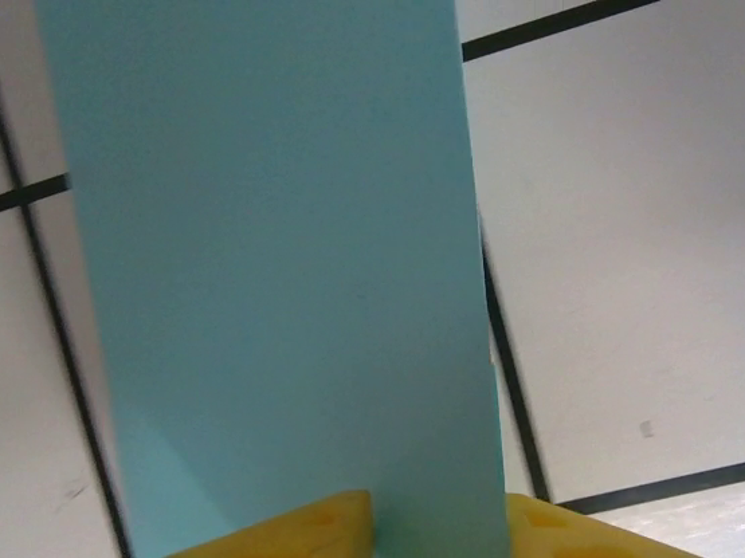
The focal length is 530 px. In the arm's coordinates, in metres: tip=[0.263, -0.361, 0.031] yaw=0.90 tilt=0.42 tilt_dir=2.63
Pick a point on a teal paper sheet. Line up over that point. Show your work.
Teal paper sheet: pixel (277, 268)
Going straight down, the gripper lands at: (435, 477)
Gap right in the picture: about -0.034 m
Gap up in the picture: about 0.044 m
Picture right, in the arm's axes = (cos(yaw), sin(yaw)) = (cos(0.90), sin(0.90)) = (0.622, 0.783)
Picture up, in the arm's axes = (-sin(yaw), cos(yaw)) = (-0.783, 0.622)
Move = gap right * picture right + gap up * picture up = -0.034 * (0.622, 0.783) + 0.044 * (-0.783, 0.622) = (-0.056, 0.001) m
New position = tip + move = (0.263, -0.361) + (-0.056, 0.001) = (0.207, -0.360) m
Length of the move = sqrt((-0.056)^2 + 0.001^2) = 0.056 m
Lined up to begin with (within 0.02 m)? 0.056 >= 0.02, so no
